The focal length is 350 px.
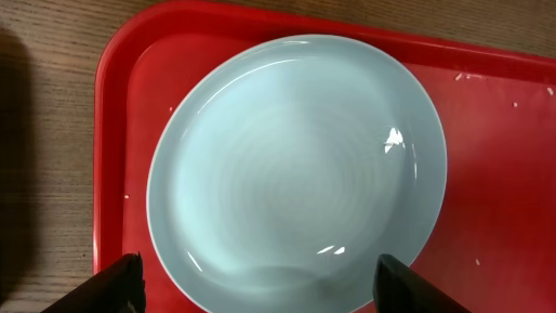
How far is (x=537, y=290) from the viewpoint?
0.318m

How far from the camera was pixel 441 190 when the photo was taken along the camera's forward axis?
23.0 cm

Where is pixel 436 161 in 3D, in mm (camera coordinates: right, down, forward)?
(100, 3, 226)

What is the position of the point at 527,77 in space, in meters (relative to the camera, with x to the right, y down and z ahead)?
(0.171, -0.054, 0.246)

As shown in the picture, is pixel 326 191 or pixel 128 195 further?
pixel 326 191

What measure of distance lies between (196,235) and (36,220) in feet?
0.299

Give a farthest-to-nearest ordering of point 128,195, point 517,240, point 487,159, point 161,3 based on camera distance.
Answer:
point 517,240 → point 487,159 → point 128,195 → point 161,3

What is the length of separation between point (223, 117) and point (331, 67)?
6.8 centimetres

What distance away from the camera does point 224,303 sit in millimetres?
221

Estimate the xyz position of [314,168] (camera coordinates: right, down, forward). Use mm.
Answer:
(23, 7, 224)

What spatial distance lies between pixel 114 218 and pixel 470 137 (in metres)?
0.240

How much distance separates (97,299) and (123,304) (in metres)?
0.014

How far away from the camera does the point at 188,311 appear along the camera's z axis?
0.234 m

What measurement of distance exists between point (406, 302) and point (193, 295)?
0.161 metres

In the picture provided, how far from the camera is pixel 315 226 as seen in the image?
0.237m

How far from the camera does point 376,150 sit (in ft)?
0.757

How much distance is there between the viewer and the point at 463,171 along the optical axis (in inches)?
10.20

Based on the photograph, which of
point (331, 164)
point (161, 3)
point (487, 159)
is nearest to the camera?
point (161, 3)

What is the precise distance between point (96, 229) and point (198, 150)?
7.0 centimetres

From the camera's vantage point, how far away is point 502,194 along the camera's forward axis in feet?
0.903

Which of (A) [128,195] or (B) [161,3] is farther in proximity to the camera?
(A) [128,195]

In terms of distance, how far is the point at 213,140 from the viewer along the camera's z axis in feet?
0.657

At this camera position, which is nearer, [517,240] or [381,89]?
[381,89]
